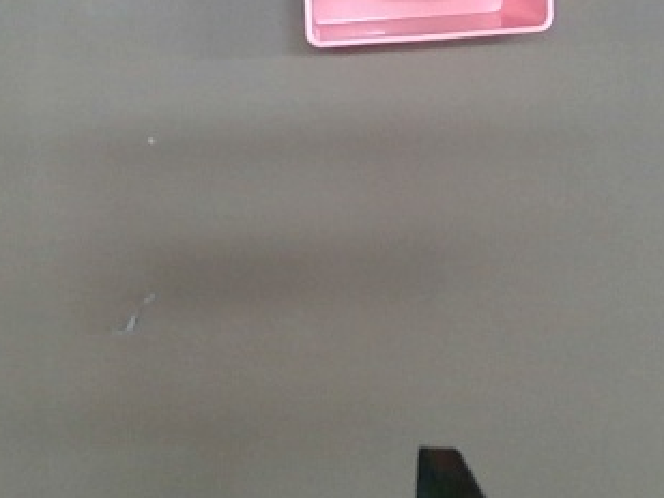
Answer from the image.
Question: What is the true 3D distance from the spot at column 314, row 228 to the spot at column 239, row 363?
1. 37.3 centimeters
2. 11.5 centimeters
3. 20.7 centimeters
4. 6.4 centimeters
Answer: 2

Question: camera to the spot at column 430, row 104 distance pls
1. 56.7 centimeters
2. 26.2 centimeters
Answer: 1

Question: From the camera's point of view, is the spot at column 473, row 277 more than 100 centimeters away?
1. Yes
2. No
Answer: 2

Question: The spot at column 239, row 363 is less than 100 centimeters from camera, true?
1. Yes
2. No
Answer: 1

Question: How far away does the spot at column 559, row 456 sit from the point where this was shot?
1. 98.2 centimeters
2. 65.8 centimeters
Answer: 2

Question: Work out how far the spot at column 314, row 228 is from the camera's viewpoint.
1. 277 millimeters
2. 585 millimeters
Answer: 2

